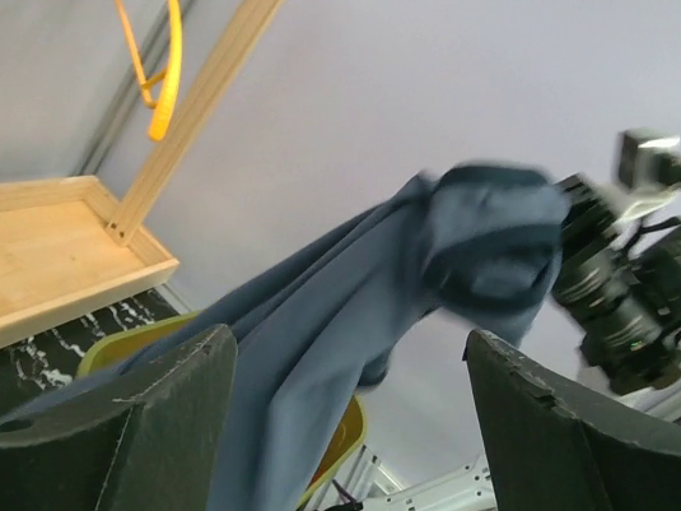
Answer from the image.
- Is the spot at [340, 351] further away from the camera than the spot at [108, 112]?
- no
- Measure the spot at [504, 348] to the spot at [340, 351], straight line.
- about 0.209 meters
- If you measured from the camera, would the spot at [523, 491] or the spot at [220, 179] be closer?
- the spot at [523, 491]
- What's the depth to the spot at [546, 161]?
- about 0.728 meters
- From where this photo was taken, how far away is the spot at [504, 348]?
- about 0.125 meters
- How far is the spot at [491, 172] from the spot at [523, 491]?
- about 0.271 meters
